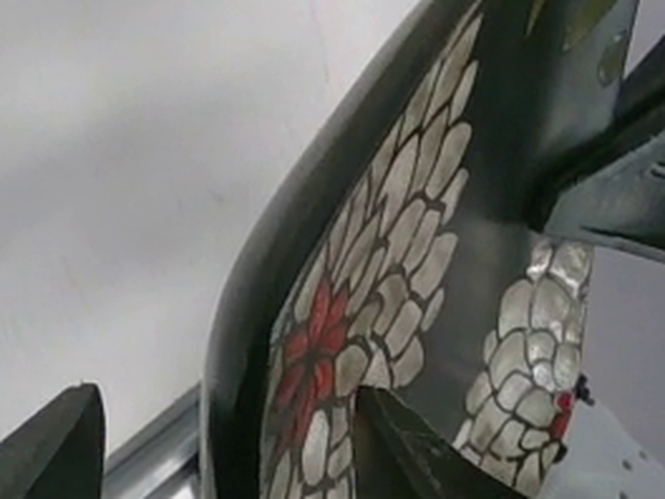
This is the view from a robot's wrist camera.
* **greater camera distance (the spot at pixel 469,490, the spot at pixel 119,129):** The spot at pixel 119,129
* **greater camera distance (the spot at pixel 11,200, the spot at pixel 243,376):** The spot at pixel 11,200
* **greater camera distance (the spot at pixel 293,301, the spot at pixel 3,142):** The spot at pixel 3,142
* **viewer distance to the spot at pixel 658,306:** 78.8 centimetres
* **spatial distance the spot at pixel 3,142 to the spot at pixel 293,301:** 31.5 centimetres
